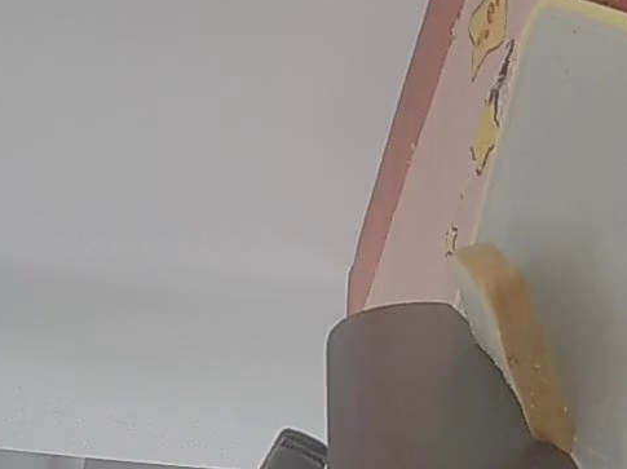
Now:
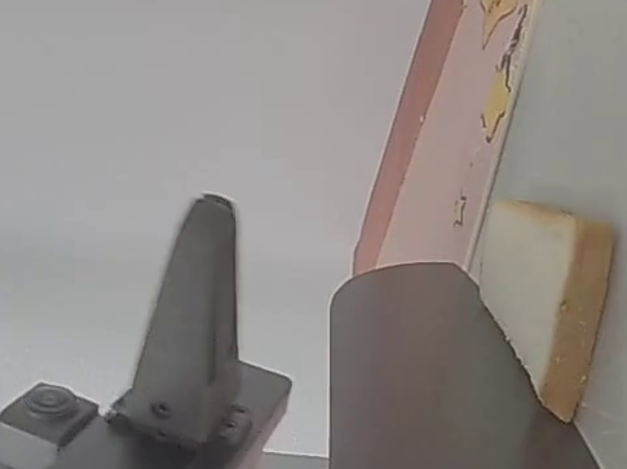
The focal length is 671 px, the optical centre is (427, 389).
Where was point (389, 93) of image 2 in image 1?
[382, 120]
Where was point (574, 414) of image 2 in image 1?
[568, 446]
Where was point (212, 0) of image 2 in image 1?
[206, 32]
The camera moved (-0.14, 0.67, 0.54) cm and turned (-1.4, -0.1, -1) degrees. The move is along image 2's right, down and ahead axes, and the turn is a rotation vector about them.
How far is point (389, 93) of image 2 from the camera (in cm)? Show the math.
In image 1: (382, 120)
Lens distortion: too large to triangulate
Depth: about 56.8 cm
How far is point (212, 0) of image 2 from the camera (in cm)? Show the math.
In image 1: (206, 32)
Lens distortion: too large to triangulate
Depth: about 46.9 cm
